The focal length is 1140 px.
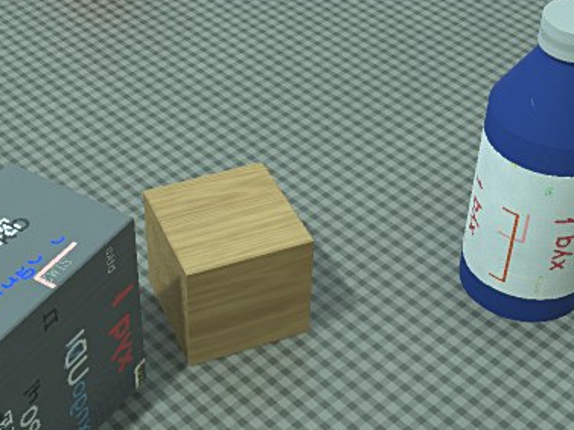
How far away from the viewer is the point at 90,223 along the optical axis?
1.451 ft

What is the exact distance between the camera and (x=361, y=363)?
521 mm

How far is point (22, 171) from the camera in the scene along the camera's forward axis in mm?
465

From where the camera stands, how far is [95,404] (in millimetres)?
476

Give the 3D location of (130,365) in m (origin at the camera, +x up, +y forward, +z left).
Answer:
(-0.065, 0.491, 0.068)

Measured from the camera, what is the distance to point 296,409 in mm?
500

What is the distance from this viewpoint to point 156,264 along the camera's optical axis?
53.0cm

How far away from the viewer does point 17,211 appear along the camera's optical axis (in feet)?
1.465

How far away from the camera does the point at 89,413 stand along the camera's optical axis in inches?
18.67

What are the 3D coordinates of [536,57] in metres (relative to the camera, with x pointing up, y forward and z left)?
(0.066, 0.480, -0.104)

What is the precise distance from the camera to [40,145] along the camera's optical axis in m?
0.634
